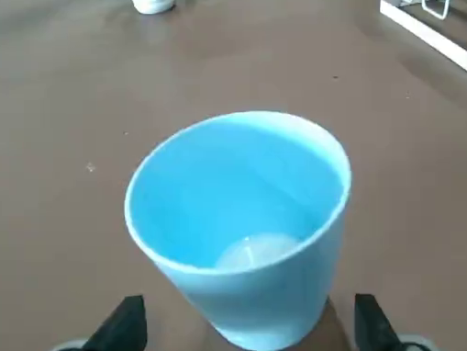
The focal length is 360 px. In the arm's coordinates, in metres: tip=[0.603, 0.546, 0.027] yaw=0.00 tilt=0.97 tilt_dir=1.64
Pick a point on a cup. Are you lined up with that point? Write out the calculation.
Cup: at (242, 227)
Spot straight below the gripper: (259, 317)
Error right in the image ≈ -0.006 m
Error up in the image ≈ 0.036 m
Image right, in the arm's axes = (cos(yaw), sin(yaw)) = (cos(0.00), sin(0.00)) = (1.000, 0.000)
Image up, in the arm's axes = (-sin(yaw), cos(yaw)) = (0.000, 1.000)
Move = error right × image right + error up × image up = -0.006 × (1.000, 0.000) + 0.036 × (0.000, 1.000) = (-0.006, 0.036) m
Target = tip + move = (0.603, 0.546) + (-0.006, 0.036) = (0.597, 0.582) m
Length of the move = √((-0.006)² + 0.036²) = 0.036 m
Lined up (within 0.02 m)? 0.036 ≥ 0.02, so no
